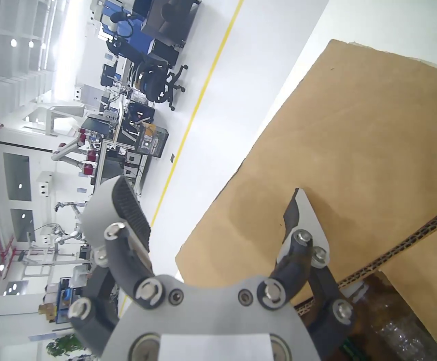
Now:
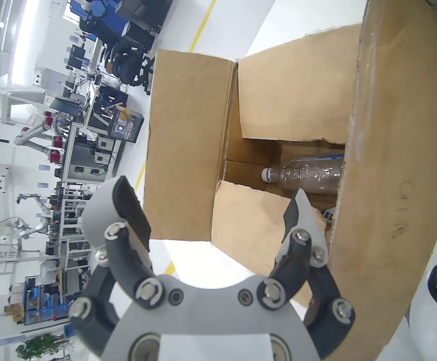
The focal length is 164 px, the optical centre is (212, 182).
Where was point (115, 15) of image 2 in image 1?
[141, 34]
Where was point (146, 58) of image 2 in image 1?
[170, 74]
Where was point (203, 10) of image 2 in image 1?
[226, 20]
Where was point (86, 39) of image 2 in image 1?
[119, 57]
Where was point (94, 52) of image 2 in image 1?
[124, 70]
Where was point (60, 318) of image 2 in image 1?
hidden
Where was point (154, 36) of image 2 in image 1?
[178, 51]
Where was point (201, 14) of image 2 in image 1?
[224, 25]
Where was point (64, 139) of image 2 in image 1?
[97, 154]
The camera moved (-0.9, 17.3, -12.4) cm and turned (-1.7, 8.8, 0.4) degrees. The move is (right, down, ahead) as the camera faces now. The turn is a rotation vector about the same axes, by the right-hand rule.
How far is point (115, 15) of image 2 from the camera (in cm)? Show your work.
Same point in image 1: (141, 34)
Lens distortion: too large to triangulate
Estimated depth ≈ 274.1 cm
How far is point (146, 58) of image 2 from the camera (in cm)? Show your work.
Same point in image 1: (170, 74)
Lens distortion: too large to triangulate
Estimated depth ≈ 279.9 cm
